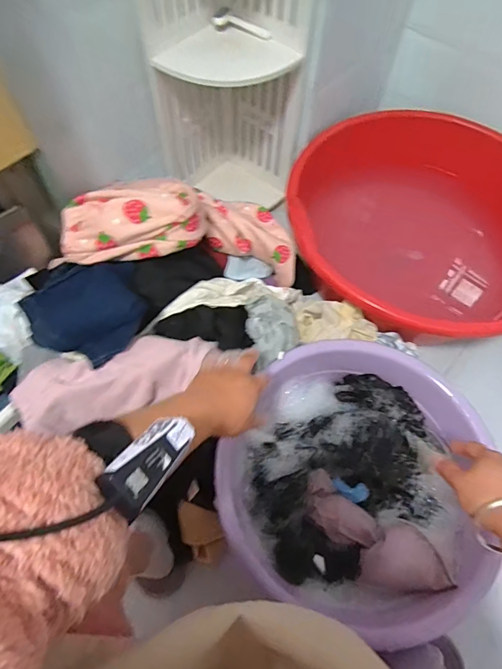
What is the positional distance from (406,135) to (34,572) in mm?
932

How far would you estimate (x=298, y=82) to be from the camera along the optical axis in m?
0.79

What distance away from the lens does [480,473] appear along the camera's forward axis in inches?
15.06

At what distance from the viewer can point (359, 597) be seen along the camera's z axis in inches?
22.25

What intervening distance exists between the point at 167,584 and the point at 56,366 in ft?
1.31

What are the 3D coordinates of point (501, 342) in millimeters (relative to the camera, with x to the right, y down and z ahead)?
(543, 17, 859)

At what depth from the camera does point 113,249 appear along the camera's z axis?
59.6 cm

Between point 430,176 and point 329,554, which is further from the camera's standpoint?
point 430,176

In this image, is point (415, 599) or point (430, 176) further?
point (430, 176)

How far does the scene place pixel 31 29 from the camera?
0.60m

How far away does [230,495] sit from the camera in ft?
1.93

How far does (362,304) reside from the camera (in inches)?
30.40

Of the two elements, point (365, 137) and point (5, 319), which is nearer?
point (5, 319)

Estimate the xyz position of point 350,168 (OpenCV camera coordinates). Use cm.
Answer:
(21.6, -35.9, 85.5)

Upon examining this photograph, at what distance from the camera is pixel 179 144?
0.92 meters

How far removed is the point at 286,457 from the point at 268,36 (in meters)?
0.76

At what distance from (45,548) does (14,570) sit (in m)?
0.01

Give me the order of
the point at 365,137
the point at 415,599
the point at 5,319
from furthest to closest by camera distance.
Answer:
the point at 365,137, the point at 5,319, the point at 415,599

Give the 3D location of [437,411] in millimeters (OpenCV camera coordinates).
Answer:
(315, 129, 670)

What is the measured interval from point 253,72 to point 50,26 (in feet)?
1.22

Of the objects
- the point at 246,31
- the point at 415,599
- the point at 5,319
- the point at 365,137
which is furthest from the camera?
the point at 365,137

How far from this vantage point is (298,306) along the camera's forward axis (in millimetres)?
865

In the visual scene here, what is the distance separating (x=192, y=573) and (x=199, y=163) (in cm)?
90.8
